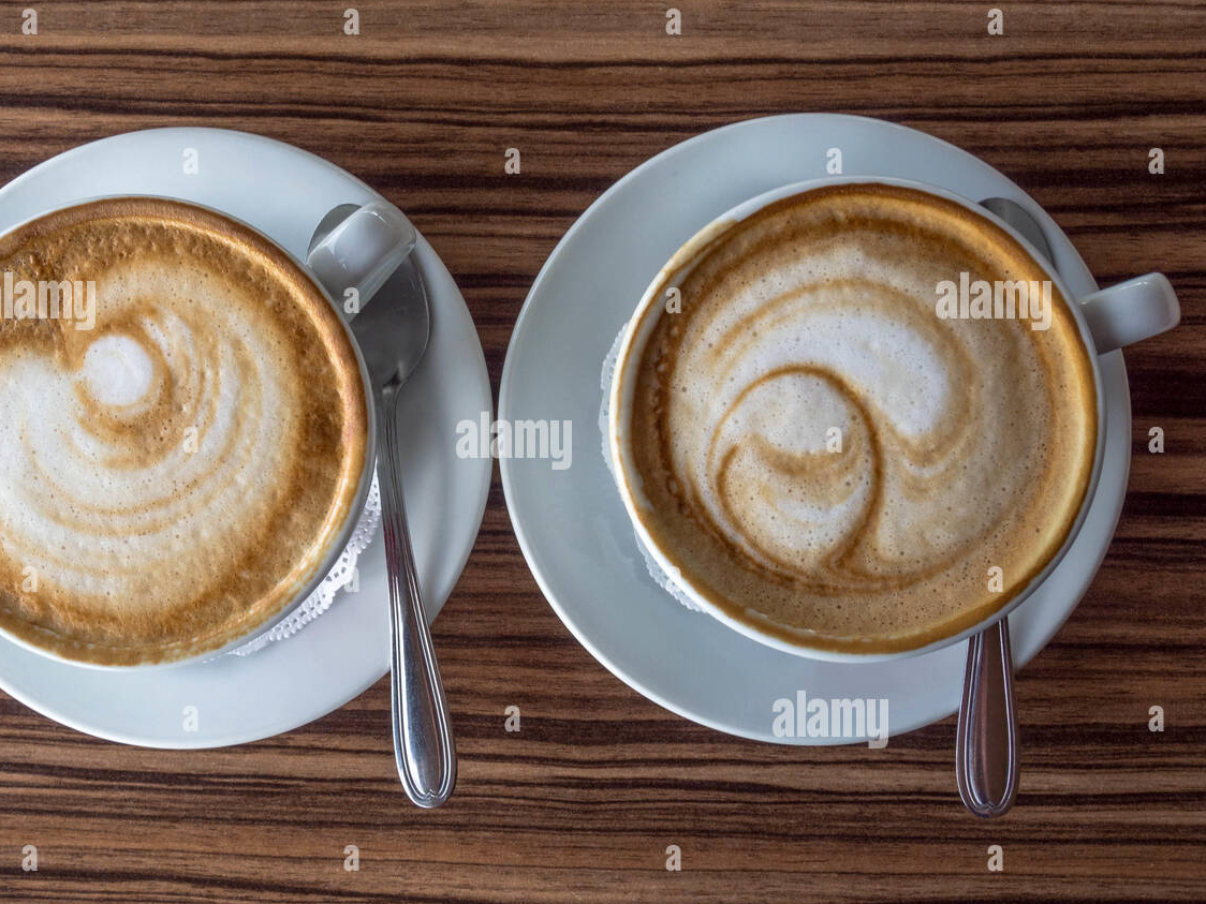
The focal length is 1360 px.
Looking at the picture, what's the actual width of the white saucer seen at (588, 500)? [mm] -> about 149 mm
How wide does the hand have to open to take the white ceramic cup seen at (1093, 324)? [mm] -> about 107 mm
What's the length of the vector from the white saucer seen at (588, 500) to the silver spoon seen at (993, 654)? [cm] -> about 10.3 cm
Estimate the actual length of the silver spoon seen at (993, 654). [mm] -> about 148 mm
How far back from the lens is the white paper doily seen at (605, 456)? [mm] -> about 325 mm
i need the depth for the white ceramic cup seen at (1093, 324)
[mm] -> about 303 mm
